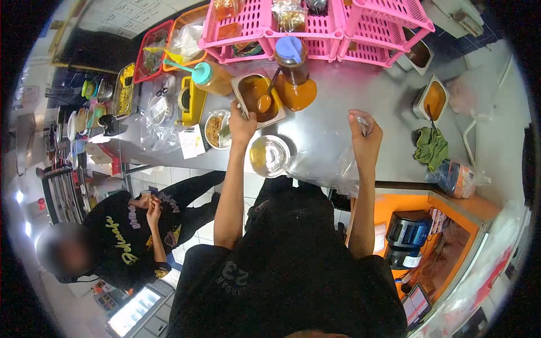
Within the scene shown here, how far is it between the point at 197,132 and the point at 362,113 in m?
0.523

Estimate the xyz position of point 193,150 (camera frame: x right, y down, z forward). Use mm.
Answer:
(-282, -64, 585)

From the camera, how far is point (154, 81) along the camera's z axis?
1.849 feet

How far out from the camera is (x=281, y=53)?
0.323 meters

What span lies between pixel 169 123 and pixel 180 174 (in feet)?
4.153

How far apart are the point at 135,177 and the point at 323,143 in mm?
2410

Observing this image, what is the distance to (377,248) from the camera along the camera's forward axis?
56.5 centimetres

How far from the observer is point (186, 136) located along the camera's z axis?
0.575 meters

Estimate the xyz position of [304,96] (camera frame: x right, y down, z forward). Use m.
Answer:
(0.109, -0.234, 0.530)

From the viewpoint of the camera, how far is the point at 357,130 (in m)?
0.324

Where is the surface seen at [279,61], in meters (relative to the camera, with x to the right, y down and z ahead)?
(0.020, -0.252, 0.356)

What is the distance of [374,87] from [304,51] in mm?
406

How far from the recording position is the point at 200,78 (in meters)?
0.369

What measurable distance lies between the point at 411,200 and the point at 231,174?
0.648 metres

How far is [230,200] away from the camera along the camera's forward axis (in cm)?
37.5

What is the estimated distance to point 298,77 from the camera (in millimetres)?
489

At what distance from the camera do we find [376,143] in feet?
0.995
